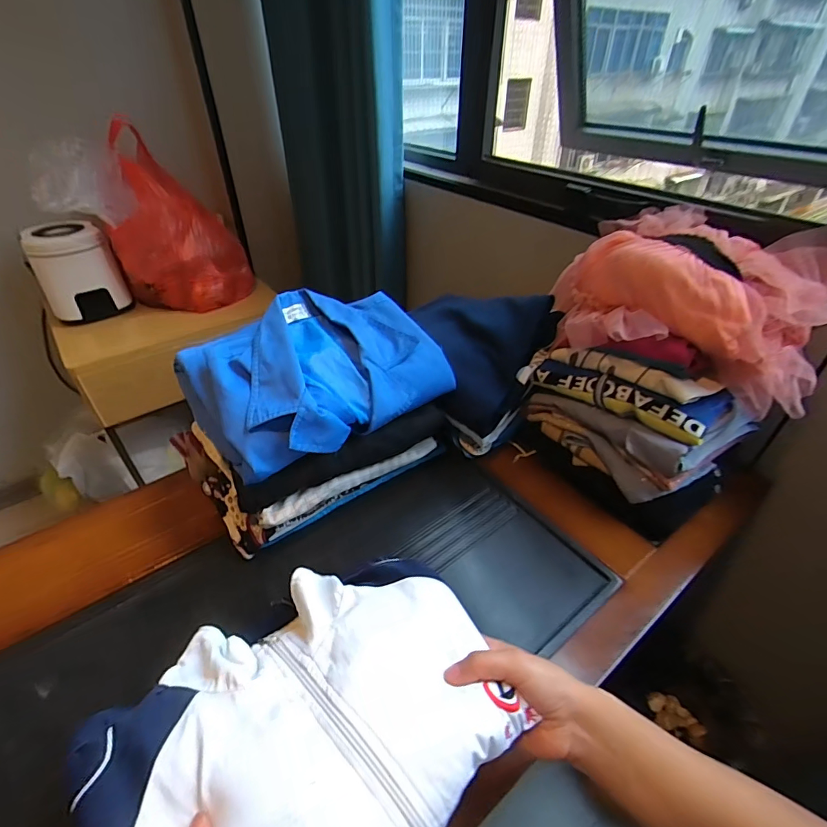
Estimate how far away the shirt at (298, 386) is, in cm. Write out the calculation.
Edges: (201, 431), (414, 321)
Real size ≈ 31.6 cm
Size in the image = √((414 − 201)² + (431 − 321)²) = 240 px
Focal length ≈ 440 px
Depth = focal length × real size ÷ size in the image = 440 × 31.6 ÷ 240 = 57.9 cm
